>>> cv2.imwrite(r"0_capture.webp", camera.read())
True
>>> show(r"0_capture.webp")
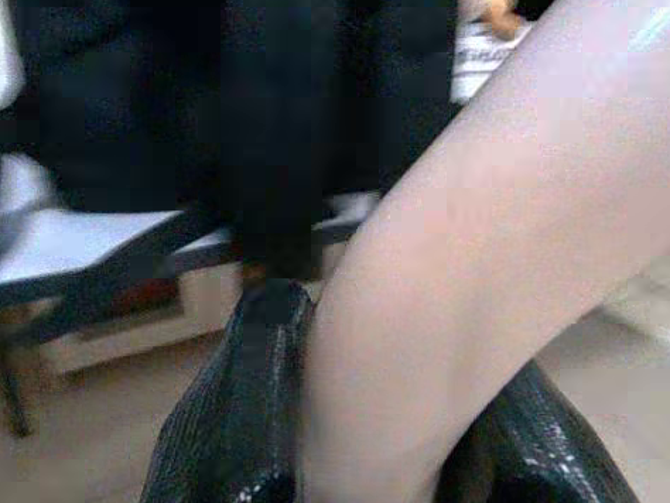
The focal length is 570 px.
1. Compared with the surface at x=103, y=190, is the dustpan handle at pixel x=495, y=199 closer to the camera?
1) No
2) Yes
2
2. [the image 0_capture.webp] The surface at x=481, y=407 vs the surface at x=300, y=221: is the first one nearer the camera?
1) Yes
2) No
1
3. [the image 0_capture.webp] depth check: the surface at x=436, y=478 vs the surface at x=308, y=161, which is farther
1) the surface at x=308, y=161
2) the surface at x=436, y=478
1
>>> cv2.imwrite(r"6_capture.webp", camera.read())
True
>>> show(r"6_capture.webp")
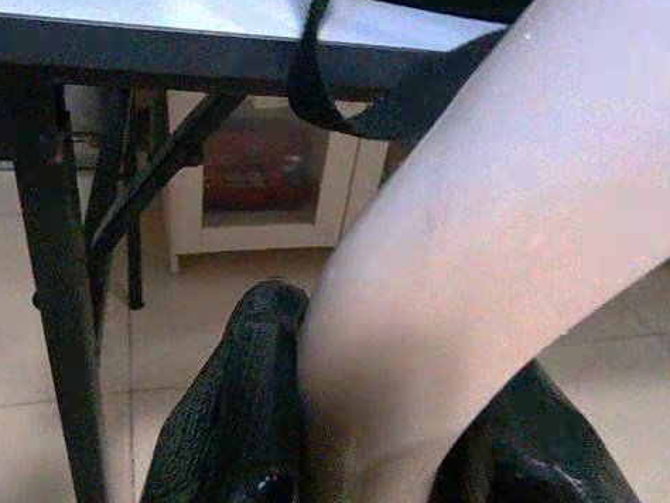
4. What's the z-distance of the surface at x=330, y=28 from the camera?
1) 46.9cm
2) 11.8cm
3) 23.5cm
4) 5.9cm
3
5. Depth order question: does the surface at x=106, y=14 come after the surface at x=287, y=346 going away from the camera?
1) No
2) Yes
2
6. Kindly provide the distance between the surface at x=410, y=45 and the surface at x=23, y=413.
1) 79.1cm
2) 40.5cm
1
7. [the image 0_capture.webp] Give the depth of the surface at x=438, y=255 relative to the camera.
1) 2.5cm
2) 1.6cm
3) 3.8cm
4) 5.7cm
4
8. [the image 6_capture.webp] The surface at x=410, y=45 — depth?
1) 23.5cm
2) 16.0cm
1
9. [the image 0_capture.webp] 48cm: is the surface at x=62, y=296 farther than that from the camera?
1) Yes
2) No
2
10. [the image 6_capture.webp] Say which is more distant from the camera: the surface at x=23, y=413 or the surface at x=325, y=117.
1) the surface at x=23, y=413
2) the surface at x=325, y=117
1
